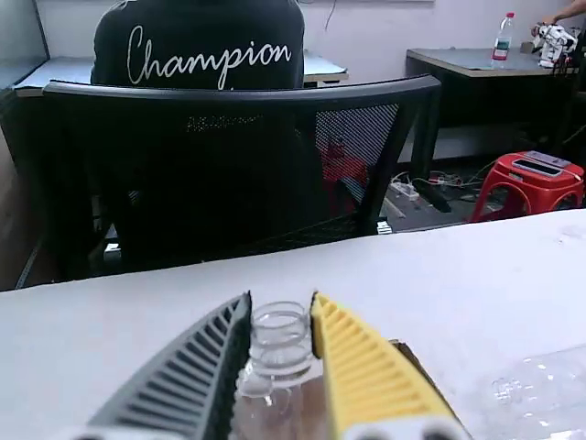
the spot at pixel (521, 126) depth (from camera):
244.3 cm
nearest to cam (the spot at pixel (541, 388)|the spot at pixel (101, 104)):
the spot at pixel (541, 388)
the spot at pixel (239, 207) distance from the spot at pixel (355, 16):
185.2 cm
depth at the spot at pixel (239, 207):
71.2 cm
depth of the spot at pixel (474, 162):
260.1 cm
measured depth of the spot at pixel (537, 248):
49.3 cm
